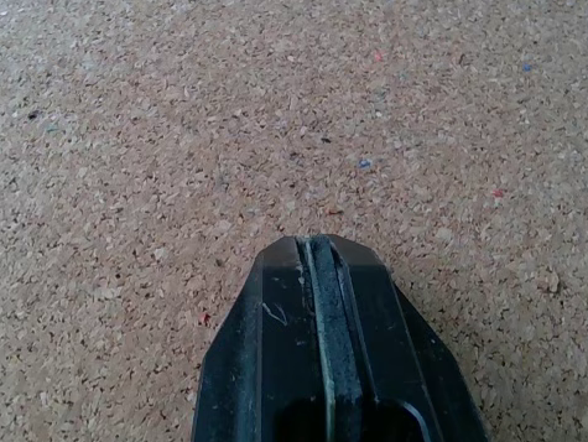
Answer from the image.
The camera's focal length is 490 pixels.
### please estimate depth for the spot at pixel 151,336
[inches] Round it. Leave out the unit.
4

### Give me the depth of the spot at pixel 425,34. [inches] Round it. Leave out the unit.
5

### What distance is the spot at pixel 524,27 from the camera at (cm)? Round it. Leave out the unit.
14

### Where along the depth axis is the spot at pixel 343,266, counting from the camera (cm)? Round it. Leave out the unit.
8

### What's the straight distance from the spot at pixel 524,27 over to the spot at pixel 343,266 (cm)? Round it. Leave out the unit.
10

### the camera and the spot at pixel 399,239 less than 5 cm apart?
No.

